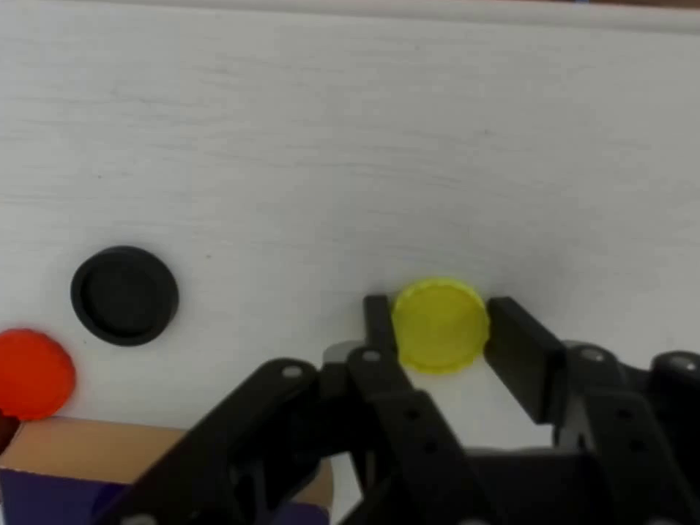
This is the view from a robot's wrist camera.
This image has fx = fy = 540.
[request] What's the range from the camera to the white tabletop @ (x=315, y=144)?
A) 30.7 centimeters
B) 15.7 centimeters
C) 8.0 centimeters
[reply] B) 15.7 centimeters
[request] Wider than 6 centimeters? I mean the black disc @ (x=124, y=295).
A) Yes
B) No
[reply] B) No
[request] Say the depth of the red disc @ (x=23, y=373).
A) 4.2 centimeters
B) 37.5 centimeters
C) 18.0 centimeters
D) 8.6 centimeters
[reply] C) 18.0 centimeters
